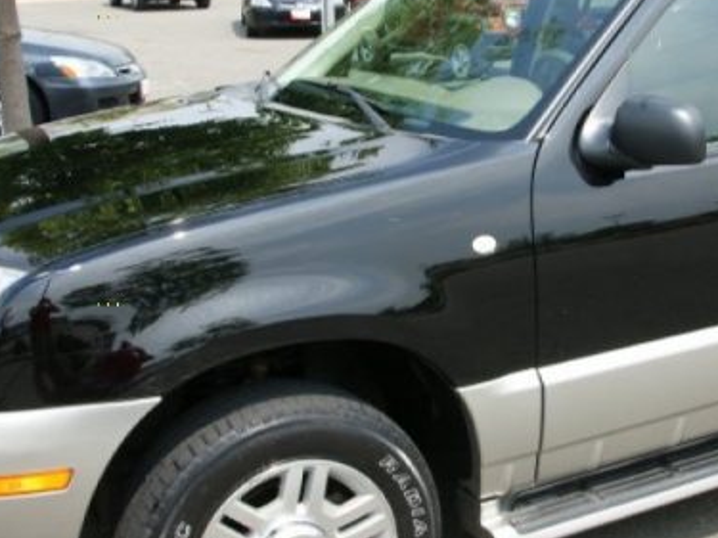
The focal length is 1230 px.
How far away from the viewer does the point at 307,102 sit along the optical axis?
4.07 meters

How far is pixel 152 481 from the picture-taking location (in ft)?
9.71

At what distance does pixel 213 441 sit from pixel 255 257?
1.45 ft

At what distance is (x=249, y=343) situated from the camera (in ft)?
9.73

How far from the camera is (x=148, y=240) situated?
116 inches

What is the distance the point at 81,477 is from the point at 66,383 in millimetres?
223

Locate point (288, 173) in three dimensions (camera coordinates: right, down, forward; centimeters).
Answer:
(-18, -25, 327)

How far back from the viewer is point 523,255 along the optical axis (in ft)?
10.5

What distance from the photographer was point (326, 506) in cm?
313

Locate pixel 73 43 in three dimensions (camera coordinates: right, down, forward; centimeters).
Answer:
(-251, -201, 1110)

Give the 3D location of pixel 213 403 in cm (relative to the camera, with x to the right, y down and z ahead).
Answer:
(-35, 32, 306)

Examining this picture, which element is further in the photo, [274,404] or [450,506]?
[450,506]

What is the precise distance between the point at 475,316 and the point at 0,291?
1146 mm

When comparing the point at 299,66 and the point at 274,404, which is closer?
the point at 274,404

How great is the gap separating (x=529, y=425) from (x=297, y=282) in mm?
787

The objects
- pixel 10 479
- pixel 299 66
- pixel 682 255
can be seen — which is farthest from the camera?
pixel 299 66

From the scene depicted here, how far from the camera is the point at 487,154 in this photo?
3.24 meters

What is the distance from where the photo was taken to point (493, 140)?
130 inches

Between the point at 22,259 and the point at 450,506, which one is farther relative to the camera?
the point at 450,506

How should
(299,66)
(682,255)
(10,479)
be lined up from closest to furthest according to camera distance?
(10,479) < (682,255) < (299,66)

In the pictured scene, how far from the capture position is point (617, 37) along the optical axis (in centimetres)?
342

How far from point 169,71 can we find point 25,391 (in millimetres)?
14252

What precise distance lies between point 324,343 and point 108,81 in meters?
7.97
